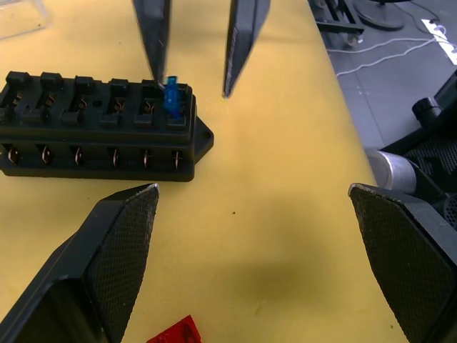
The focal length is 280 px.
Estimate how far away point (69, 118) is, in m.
0.119
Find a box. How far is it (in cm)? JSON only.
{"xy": [100, 126], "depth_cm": 12.2}
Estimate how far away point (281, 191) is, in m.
0.145
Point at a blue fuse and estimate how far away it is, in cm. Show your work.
Position in the image: (172, 97)
Edges: (171, 76), (173, 117)
Apparent size = √((173 − 171)² + (117 − 76)²) = 41 px
Actual size ≈ 1.8 cm
Depth = focal length × actual size ÷ apparent size = 280 × 1.8 ÷ 41 = 12.3 cm
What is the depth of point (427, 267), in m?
0.062
